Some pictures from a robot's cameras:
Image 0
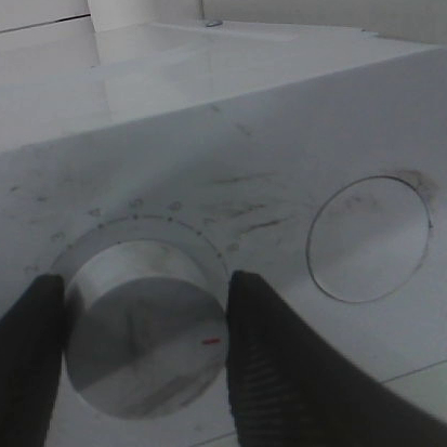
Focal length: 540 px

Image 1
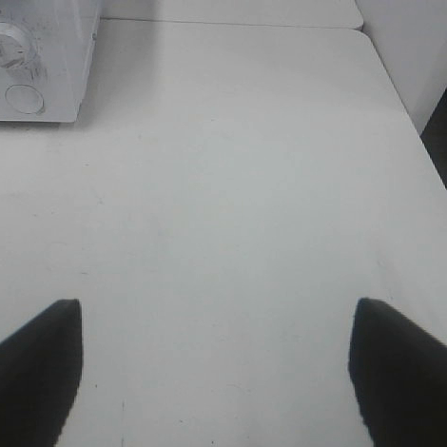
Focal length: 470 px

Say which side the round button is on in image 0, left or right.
right
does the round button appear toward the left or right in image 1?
left
